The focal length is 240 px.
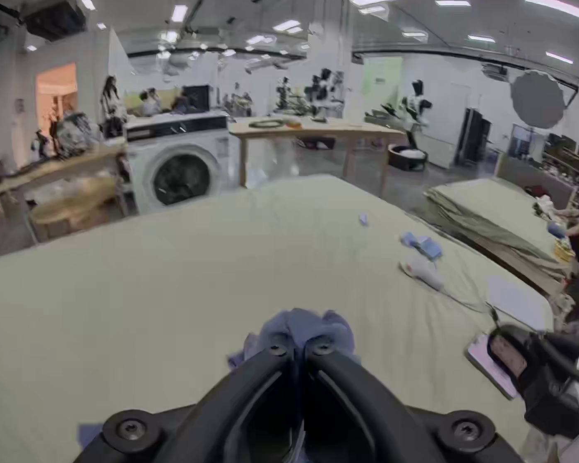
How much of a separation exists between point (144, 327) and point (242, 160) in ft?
4.15

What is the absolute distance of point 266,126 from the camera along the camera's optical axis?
1454 millimetres

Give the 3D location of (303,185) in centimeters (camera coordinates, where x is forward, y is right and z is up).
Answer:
(100.8, 5.9, 19.9)

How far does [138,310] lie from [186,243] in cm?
24.8

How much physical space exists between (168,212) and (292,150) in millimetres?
3865

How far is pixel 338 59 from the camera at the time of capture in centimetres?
535.9

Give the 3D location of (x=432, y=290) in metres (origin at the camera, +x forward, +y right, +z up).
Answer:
(0.499, 0.349, -0.145)

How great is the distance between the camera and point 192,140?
1.16 metres

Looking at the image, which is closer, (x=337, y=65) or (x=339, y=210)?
(x=339, y=210)

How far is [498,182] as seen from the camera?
2.01 m

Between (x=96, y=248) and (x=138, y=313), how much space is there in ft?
1.12

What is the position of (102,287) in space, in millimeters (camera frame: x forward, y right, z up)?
(441, -447, -135)

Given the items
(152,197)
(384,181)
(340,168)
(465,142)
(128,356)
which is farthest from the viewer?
(465,142)

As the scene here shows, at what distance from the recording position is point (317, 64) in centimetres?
531.7

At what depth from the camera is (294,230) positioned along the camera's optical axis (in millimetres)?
693

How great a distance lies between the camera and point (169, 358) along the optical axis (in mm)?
334

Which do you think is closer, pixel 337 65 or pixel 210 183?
pixel 210 183

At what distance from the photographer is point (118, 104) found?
70.73 inches

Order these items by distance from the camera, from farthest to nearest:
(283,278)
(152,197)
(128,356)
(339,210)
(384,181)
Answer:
(384,181)
(152,197)
(339,210)
(283,278)
(128,356)

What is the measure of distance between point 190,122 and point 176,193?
430mm

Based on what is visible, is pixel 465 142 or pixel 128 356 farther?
pixel 465 142

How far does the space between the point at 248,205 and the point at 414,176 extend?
3.55 m

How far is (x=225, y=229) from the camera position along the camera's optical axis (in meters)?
0.69
